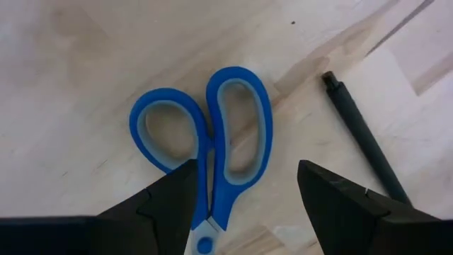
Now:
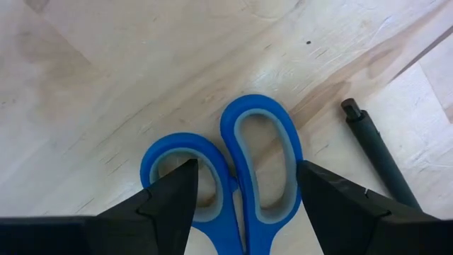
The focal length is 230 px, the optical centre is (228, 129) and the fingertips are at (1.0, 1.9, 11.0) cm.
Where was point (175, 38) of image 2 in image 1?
[180, 17]
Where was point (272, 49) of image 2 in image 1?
[261, 28]
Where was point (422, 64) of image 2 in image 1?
[389, 44]
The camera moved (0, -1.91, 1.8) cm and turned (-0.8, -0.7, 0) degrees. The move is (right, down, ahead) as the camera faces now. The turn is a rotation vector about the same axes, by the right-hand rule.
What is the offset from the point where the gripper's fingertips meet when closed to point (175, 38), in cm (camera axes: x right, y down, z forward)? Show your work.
In image 1: (180, 17)
Lens distortion: small
Without the rotation = (180, 17) rotated by (0.8, 0.7, 0) degrees = (183, 13)
Parallax in y = 13 − 38 = -25 px
Pixels from centre = 13 − 129 = -116 px
Depth = (focal length × move down − pixels from centre × move ahead) / parallax = (230 × (-1.91) − (-116) × 1.8) / (-25) = (-439.3 − (-208.8)) / (-25) = -230.5 / (-25) = 9.2 cm
Right of the camera = (x − centre x) × depth / focal length = (175 − 228) × 9.2 / 230 = -2.1 cm
Down from the camera = (y − centre y) × depth / focal length = (38 − 129) × 9.2 / 230 = -3.6 cm
Offset = (right, down, depth) − fingertips = (-2.1, -3.6, 9.2) − (1.0, 1.9, 11.0) = (-3.1, -5.5, -1.8) cm
If I closed now, would that point be between the fingertips? no
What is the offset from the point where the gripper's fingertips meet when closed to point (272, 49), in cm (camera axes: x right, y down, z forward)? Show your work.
In image 1: (261, 28)
Lens distortion: small
Without the rotation = (261, 28) rotated by (0.8, 0.7, 0) degrees = (264, 24)
Parallax in y = 24 − 49 = -25 px
Pixels from centre = 24 − 129 = -105 px
Depth = (focal length × move down − pixels from centre × move ahead) / parallax = (230 × (-1.91) − (-105) × 1.8) / (-25) = (-439.3 − (-189)) / (-25) = -250.3 / (-25) = 10.0 cm
Right of the camera = (x − centre x) × depth / focal length = (272 − 228) × 10.0 / 230 = 1.9 cm
Down from the camera = (y − centre y) × depth / focal length = (49 − 129) × 10.0 / 230 = -3.5 cm
Offset = (right, down, depth) − fingertips = (1.9, -3.5, 10.0) − (1.0, 1.9, 11.0) = (0.9, -5.4, -1.0) cm
If I closed now, would that point be between the fingertips? no
